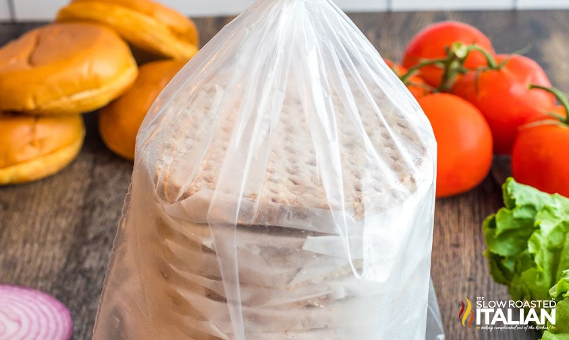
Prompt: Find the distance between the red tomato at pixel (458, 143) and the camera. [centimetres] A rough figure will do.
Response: Close to 70 centimetres.

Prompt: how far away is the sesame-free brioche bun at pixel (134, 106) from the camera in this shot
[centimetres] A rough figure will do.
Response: About 73 centimetres.

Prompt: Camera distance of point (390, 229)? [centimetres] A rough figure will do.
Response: I'd estimate 52 centimetres.

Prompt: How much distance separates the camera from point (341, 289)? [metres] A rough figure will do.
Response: 0.51 metres.

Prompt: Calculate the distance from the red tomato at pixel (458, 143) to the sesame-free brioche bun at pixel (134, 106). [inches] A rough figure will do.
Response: Around 8 inches.

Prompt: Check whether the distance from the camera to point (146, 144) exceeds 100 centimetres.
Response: No

